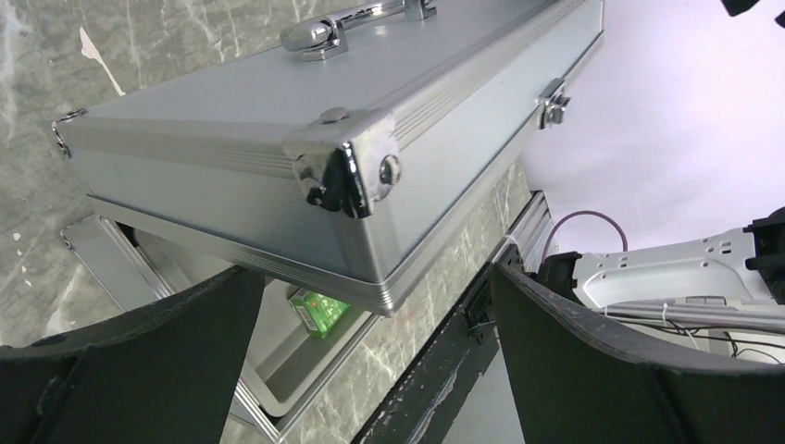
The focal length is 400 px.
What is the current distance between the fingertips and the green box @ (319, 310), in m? 0.148 m
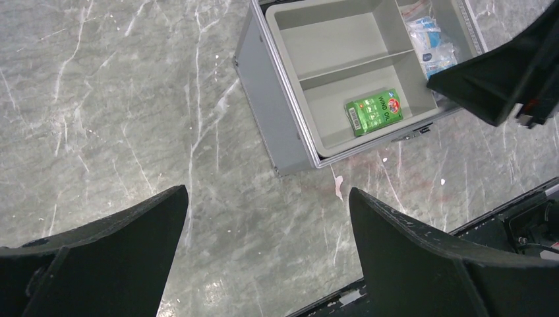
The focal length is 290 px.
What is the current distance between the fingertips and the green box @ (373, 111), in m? 0.180 m
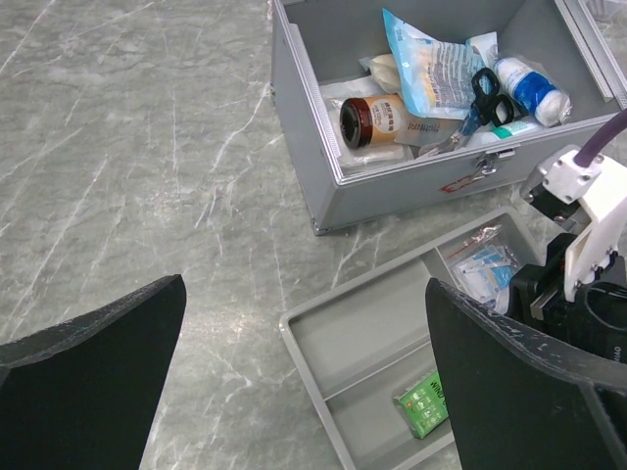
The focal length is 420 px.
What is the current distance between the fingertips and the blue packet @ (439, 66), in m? 0.311 m
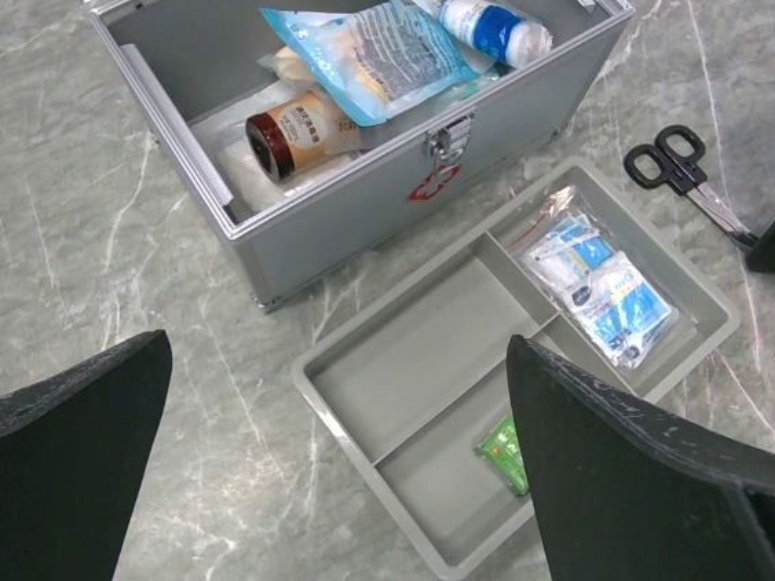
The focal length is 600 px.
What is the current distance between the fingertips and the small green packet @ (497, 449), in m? 0.220 m
